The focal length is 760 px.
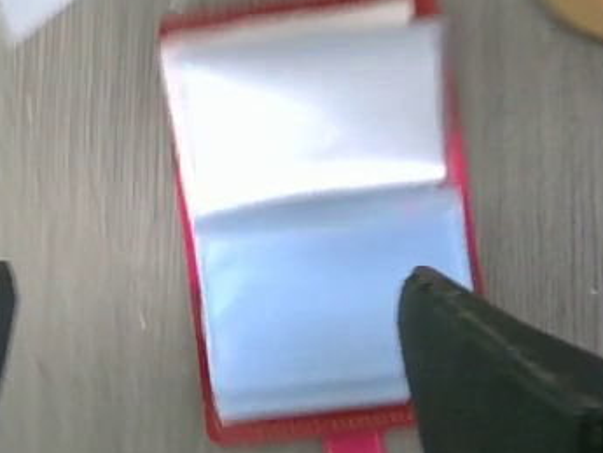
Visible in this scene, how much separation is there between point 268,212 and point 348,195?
29 mm

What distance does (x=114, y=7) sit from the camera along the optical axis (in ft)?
0.91

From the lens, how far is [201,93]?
0.26 m

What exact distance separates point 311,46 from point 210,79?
3.7 centimetres

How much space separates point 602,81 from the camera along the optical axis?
28.1 centimetres

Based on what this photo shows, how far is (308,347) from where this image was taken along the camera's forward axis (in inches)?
10.47

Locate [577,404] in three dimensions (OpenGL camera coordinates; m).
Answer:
(0.029, -0.019, -0.085)

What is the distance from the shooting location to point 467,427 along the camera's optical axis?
0.12 m

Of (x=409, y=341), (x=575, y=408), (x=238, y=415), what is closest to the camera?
(x=575, y=408)

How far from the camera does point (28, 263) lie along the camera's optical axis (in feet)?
0.90

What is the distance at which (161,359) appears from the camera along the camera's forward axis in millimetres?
276

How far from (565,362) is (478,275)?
0.18m

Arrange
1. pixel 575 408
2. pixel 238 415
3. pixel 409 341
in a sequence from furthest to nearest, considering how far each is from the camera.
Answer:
1. pixel 238 415
2. pixel 409 341
3. pixel 575 408

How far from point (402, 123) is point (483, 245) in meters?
0.05

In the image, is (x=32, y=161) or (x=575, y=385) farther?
(x=32, y=161)

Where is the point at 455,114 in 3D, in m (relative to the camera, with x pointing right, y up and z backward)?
(0.054, 0.041, -0.279)

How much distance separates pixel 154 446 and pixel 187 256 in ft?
0.23

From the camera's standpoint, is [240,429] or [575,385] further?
[240,429]

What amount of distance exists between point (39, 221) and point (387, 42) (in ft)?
0.47

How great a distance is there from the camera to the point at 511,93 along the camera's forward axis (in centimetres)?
28.1

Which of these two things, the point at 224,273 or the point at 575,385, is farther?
the point at 224,273

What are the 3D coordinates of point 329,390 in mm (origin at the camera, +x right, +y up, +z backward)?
(9, -56, -266)

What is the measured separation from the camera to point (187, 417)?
0.904ft
